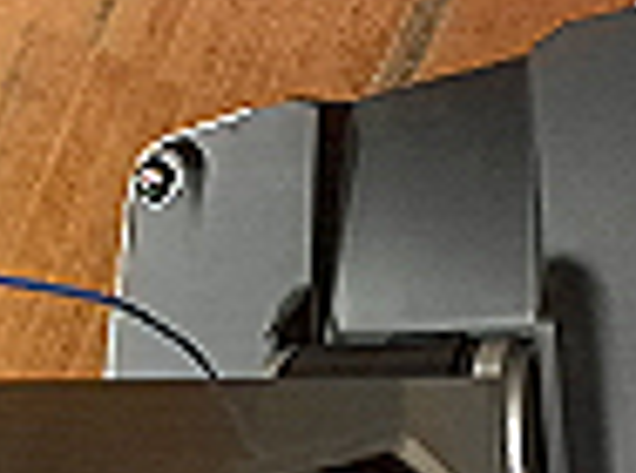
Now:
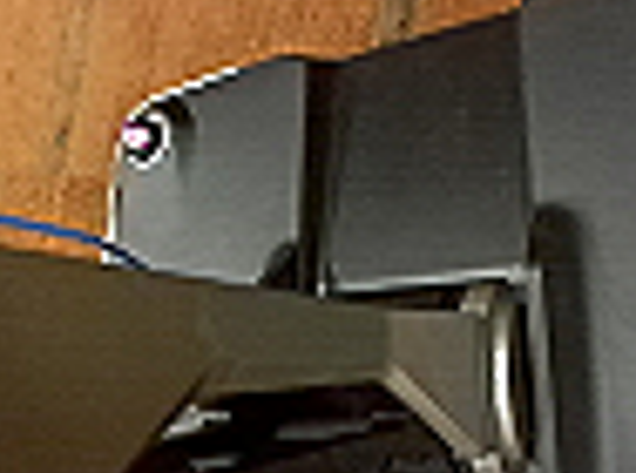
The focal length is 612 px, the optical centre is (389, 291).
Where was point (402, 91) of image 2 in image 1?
[413, 135]
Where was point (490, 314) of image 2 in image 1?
[503, 373]
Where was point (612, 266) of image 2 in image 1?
[624, 321]
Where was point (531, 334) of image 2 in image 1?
[544, 391]
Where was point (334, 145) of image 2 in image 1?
[346, 188]
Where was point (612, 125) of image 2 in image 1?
[623, 177]
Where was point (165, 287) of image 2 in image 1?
[187, 405]
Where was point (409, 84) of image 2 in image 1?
[420, 128]
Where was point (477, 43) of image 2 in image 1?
[487, 89]
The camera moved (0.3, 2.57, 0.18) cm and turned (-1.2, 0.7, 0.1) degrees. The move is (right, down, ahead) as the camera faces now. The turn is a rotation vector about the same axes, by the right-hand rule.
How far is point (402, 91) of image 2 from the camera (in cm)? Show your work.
Same point in image 1: (413, 135)
Lens distortion: small
Corrected for the turn = (413, 135) rotated by (1.2, -0.7, -0.1) degrees = (405, 121)
Parallax in y = 121 - 91 = 30 px
Pixels from centre = 121 - 291 = -170 px
Depth = (focal length * move down - pixels from centre * move ahead) / parallax = (612 * 2.57 - (-170) * 0.18) / 30 = (1572.84 - (-30.6)) / 30 = 1603.44 / 30 = 53.4 cm
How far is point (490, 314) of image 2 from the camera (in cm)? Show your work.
Same point in image 1: (503, 373)
Lens distortion: small
Corrected for the turn = (503, 373) rotated by (1.2, -0.7, -0.1) degrees = (495, 360)
Parallax in y = 360 - 314 = 46 px
Pixels from centre = 360 - 291 = 69 px
Depth = (focal length * move down - pixels from centre * move ahead) / parallax = (612 * 2.57 - 69 * 0.18) / 46 = (1572.84 - 12.42) / 46 = 1560.42 / 46 = 33.9 cm
